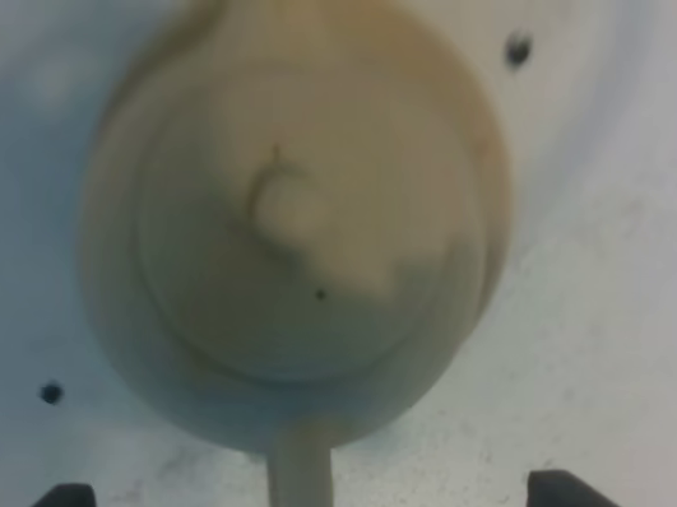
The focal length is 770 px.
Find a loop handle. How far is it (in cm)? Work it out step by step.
Location: (302, 505)
Endpoints: (269, 504), (332, 500)
Size in pixels = √((332 − 269)² + (504 − 500)²) = 63 px
Real size ≈ 1.7 cm
Depth = focal length × real size ÷ size in pixels = 770 × 1.7 ÷ 63 = 20.8 cm
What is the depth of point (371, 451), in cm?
20.6
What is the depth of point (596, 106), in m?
0.204
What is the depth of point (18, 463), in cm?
20.4
